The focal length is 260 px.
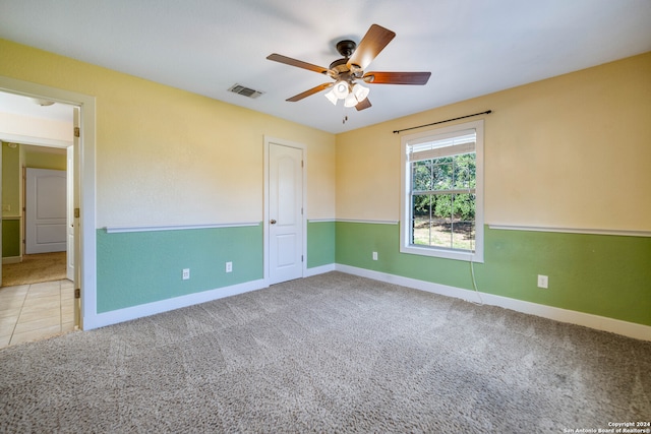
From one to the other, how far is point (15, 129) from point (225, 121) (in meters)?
2.95

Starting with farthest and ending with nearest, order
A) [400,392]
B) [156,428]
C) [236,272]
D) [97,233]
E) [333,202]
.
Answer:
[333,202]
[236,272]
[97,233]
[400,392]
[156,428]

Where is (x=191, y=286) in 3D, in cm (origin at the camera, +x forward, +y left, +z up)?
(303, 156, -81)

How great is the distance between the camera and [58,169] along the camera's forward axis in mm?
6160

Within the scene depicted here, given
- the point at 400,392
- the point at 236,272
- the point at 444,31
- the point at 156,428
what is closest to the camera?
the point at 156,428

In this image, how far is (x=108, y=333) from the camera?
7.62ft

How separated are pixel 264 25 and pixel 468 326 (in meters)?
3.09

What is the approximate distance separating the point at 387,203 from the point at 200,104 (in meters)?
2.81

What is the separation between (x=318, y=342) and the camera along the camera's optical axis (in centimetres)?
220

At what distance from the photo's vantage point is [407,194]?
3768mm

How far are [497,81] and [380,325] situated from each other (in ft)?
9.01

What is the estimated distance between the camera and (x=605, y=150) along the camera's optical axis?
7.75 feet

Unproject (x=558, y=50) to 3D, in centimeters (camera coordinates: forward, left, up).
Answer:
(215, -193, 138)

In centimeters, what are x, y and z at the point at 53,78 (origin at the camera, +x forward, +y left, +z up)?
(224, 234, 119)

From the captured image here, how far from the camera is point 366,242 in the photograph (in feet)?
13.9

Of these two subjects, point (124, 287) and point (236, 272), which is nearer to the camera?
point (124, 287)

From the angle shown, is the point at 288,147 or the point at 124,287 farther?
the point at 288,147

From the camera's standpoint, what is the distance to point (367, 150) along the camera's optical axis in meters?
4.22

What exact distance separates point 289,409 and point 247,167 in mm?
2828

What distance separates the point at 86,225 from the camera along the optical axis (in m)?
2.39

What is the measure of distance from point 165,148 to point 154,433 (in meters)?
2.53

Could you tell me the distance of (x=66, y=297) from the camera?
3.30m
